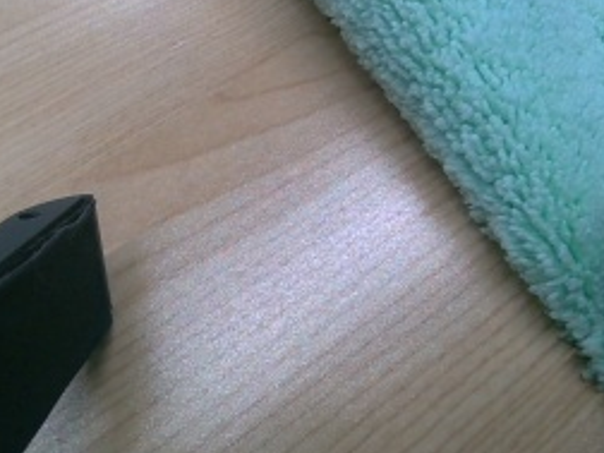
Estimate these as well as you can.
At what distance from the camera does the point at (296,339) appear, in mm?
about 94 millimeters
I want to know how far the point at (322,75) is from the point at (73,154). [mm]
about 55 millimeters
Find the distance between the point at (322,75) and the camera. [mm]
about 115 millimeters
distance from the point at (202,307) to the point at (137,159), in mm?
about 35 millimeters
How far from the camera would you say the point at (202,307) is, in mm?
about 97 millimeters
